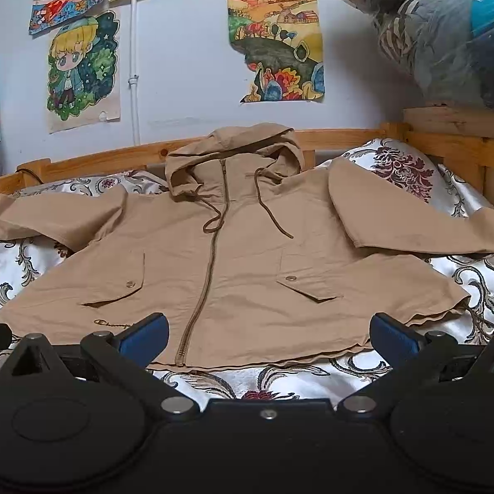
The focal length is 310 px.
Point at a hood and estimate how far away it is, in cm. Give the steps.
Pixel: (273, 142)
Edge pixels: (165, 168), (298, 144)
Apparent size = √((298 − 165)² + (168 − 144)²) = 135 px
Real size ≈ 31.6 cm
Depth = focal length × real size ÷ apparent size = 310 × 31.6 ÷ 135 = 72.6 cm
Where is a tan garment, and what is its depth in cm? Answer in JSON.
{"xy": [282, 277], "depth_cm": 44.0}
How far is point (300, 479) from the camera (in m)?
0.038
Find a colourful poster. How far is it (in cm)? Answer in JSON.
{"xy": [276, 28], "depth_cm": 71.5}
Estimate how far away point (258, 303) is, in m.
0.381
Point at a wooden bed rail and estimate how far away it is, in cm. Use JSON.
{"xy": [458, 151], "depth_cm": 54.3}
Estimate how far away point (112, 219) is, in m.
0.570
